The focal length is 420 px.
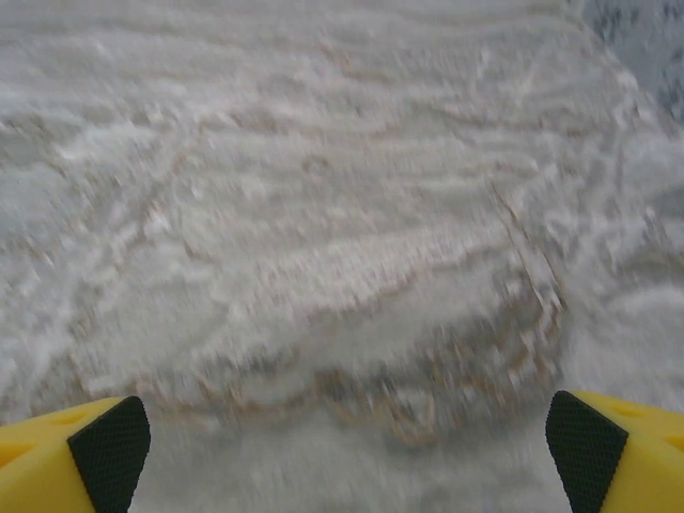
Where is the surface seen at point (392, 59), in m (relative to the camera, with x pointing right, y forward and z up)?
(0.035, 0.293, 0.140)

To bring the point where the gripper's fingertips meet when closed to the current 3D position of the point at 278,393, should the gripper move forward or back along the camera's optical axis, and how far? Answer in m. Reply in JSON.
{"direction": "forward", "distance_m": 0.068}

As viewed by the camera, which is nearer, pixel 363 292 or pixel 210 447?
pixel 210 447

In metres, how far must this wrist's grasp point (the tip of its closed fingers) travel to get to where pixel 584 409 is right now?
0.048

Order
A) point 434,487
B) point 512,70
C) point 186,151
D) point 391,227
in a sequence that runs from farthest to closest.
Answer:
point 512,70, point 186,151, point 391,227, point 434,487

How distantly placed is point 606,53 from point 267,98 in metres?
0.254

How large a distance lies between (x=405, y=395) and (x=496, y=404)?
36 mm

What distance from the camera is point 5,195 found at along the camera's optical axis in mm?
212

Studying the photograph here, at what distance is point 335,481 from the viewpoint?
14.5cm

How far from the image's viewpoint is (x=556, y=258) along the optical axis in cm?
20.2

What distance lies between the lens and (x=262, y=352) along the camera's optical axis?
6.71 inches

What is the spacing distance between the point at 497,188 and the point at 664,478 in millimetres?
183

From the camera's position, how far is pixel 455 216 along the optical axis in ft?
0.703

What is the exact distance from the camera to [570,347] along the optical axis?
6.94 inches

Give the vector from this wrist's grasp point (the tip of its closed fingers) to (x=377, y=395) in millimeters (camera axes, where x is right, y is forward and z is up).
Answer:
(12, 69, -19)

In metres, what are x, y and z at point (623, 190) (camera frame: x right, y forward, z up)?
(0.156, 0.230, 0.037)

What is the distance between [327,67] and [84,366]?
0.754ft

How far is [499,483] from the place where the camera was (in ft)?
0.480

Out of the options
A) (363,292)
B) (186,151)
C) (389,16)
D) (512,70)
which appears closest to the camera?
(363,292)

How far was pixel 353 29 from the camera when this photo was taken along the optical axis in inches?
12.39

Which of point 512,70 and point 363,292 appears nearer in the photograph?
point 363,292

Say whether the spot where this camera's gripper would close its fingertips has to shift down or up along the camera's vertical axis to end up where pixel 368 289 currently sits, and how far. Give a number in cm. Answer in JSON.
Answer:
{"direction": "up", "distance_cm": 2.1}

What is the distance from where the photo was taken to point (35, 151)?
0.230m

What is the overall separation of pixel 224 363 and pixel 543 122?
234mm

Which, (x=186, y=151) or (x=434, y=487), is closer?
(x=434, y=487)

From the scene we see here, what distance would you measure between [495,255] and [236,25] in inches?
10.11

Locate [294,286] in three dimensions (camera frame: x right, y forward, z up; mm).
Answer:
(-22, 188, -13)
